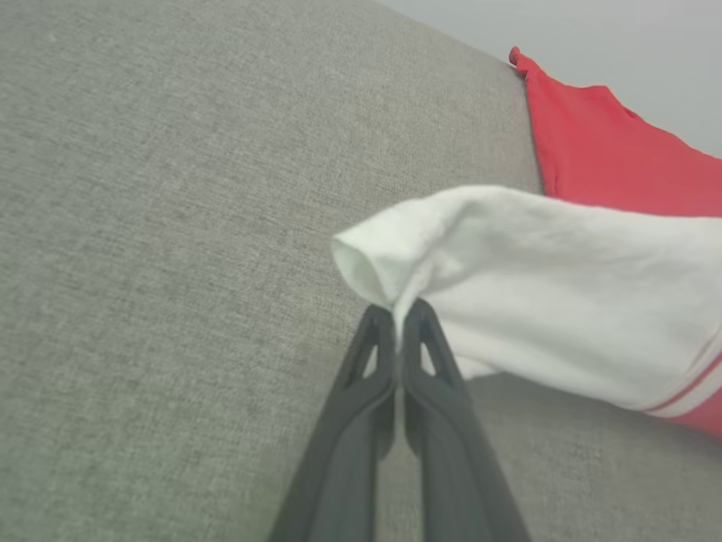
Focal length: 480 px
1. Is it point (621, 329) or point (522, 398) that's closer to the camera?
point (621, 329)
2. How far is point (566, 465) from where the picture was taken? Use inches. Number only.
6
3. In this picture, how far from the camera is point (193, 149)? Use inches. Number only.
7
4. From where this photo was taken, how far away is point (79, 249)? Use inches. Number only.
6
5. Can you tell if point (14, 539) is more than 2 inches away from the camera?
Yes
